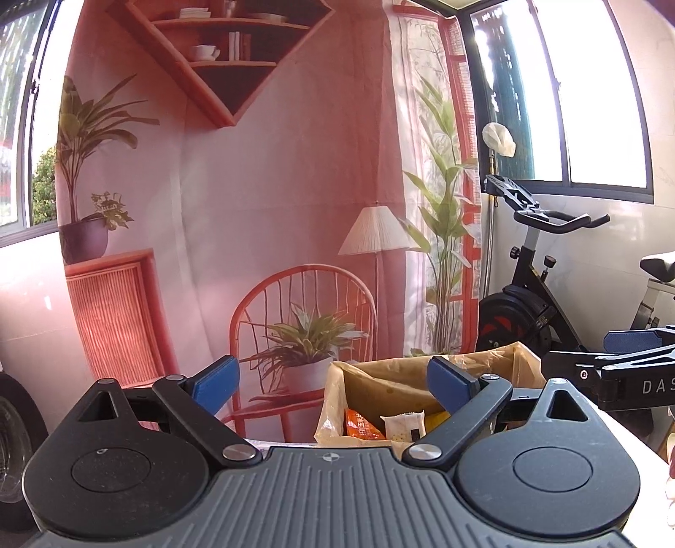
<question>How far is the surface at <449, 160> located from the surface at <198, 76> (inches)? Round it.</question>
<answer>31 in.</answer>
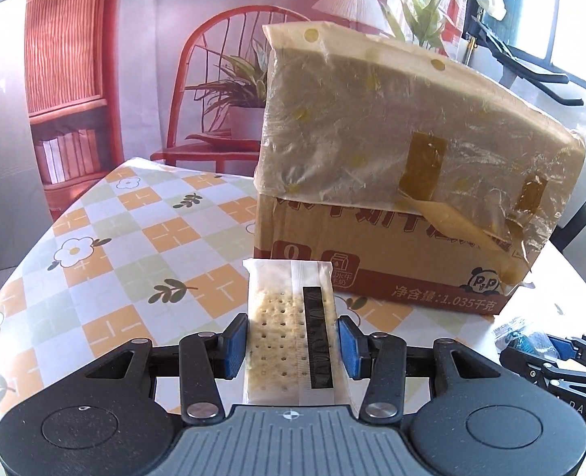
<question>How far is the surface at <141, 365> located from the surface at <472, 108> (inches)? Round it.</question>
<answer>9 in.</answer>
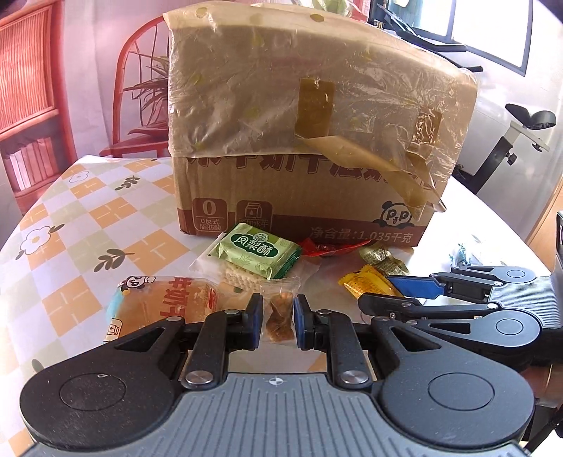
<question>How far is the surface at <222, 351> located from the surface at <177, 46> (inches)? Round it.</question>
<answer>8 in.</answer>
